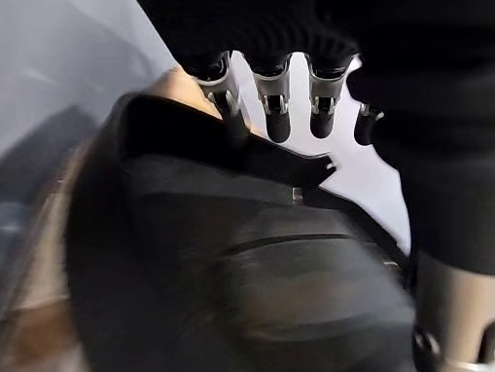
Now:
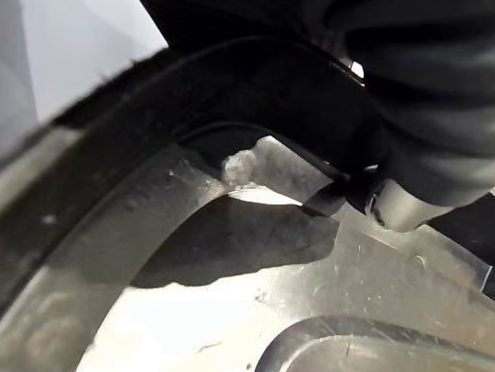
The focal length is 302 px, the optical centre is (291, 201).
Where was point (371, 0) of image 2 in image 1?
on the gripper
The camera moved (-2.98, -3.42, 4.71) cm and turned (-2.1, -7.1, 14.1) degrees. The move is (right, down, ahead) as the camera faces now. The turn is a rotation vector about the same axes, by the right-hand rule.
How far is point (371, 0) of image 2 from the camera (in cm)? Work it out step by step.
In image 1: it moves with the camera, so can't triangulate
Depth: about 4.8 cm
